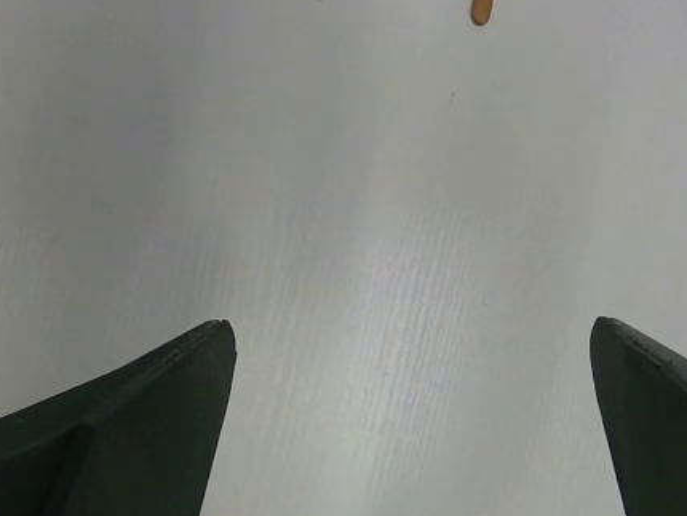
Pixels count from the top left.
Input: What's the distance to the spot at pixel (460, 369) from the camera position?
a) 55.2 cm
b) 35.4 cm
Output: b
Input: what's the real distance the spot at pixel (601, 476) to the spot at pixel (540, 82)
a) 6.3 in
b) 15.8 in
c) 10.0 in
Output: c
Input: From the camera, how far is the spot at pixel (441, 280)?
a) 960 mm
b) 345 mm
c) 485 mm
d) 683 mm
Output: b
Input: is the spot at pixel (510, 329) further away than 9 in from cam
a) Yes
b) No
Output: a
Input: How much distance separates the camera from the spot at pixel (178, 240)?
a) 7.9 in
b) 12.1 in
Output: b
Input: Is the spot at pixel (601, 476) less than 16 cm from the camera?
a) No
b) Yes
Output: a
